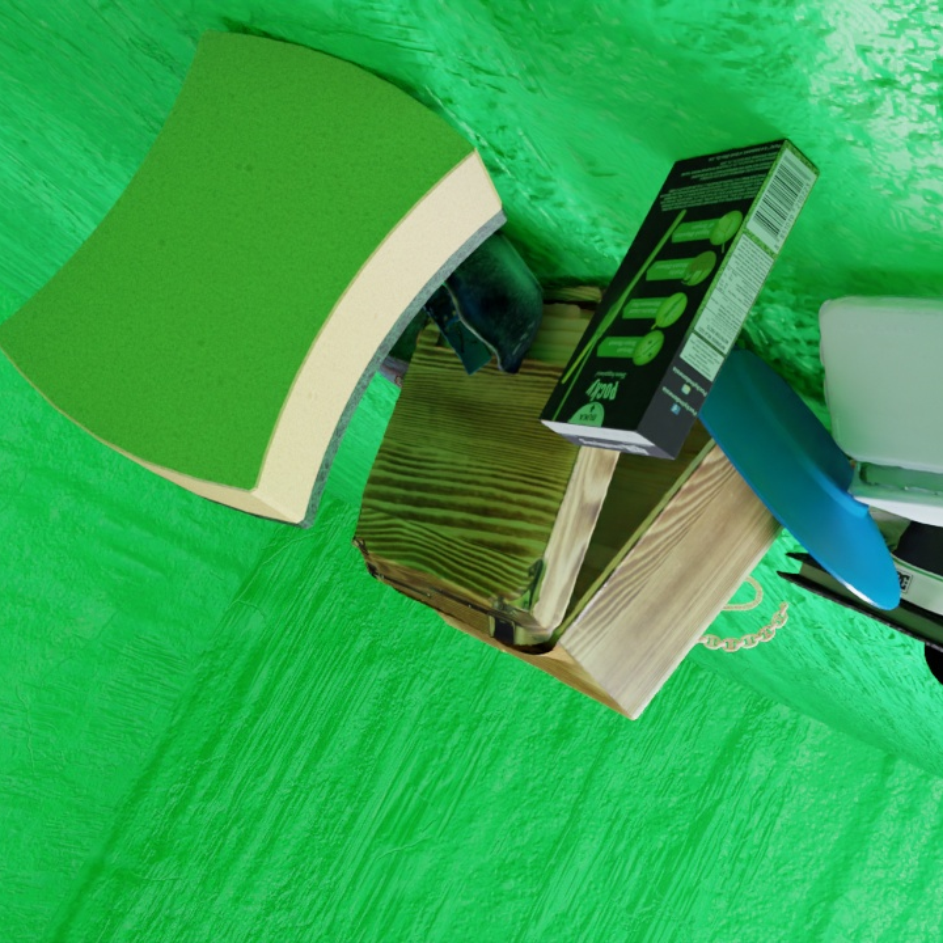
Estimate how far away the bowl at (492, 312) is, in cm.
80.4
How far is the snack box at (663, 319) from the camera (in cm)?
55.2
